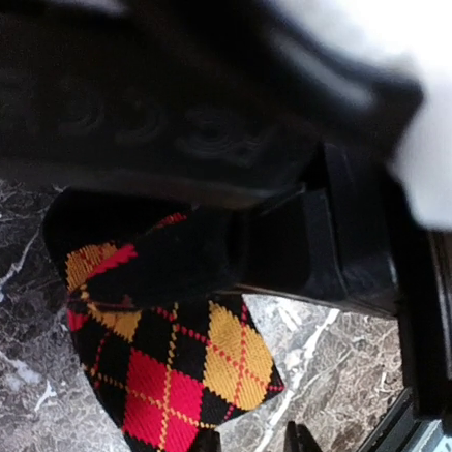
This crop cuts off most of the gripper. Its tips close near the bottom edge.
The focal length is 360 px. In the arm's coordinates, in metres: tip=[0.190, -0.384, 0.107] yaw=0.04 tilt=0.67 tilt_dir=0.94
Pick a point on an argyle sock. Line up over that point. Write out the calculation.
Argyle sock: pixel (176, 357)
Going straight down, the gripper lands at: (178, 374)
Offset right in the image ≈ -0.001 m
Offset up in the image ≈ 0.009 m
Image right, in the arm's axes = (cos(yaw), sin(yaw)) = (cos(0.04), sin(0.04)) = (0.999, 0.040)
Image up, in the arm's axes = (-sin(yaw), cos(yaw)) = (-0.040, 0.999)
Move = offset right × image right + offset up × image up = -0.001 × (0.999, 0.040) + 0.009 × (-0.040, 0.999) = (-0.001, 0.009) m
Goal = tip + move = (0.190, -0.384) + (-0.001, 0.009) = (0.189, -0.375) m
Length of the move = √((-0.001)² + 0.009²) = 0.009 m
Lined up before moving (within 0.02 m)? 0.009 < 0.02, so yes
